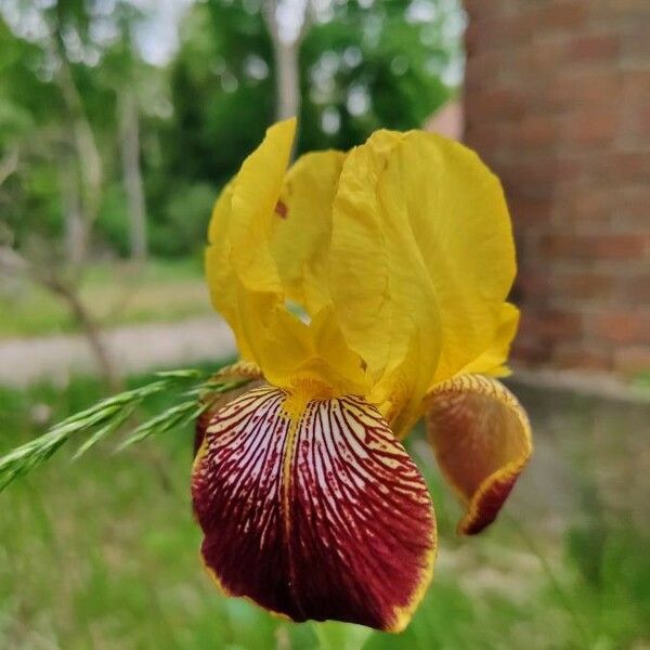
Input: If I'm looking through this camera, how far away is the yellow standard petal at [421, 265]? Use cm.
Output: Maybe 33.7 cm.
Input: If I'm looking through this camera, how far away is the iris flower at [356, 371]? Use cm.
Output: Maybe 34.3 cm.
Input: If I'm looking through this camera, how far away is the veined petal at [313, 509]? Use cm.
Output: Maybe 31.0 cm.
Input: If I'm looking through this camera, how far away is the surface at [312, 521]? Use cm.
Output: Maybe 30.9 cm.
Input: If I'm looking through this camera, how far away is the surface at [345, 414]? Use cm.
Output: Maybe 33.2 cm.
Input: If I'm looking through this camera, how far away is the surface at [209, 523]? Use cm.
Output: Maybe 31.9 cm.
